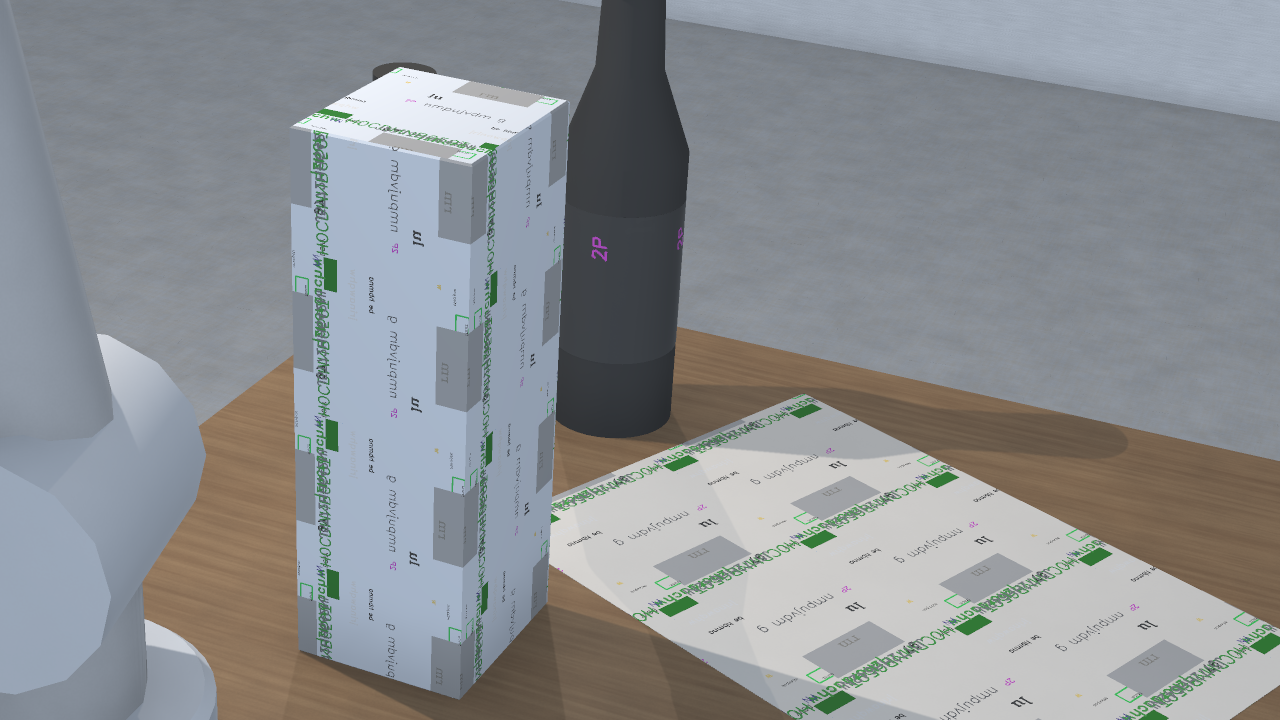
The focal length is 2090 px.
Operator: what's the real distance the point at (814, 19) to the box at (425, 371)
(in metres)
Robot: 2.94
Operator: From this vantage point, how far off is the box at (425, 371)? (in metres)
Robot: 0.76
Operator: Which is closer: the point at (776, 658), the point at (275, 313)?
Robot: point at (776, 658)
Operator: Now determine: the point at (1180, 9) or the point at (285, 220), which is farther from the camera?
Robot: point at (1180, 9)
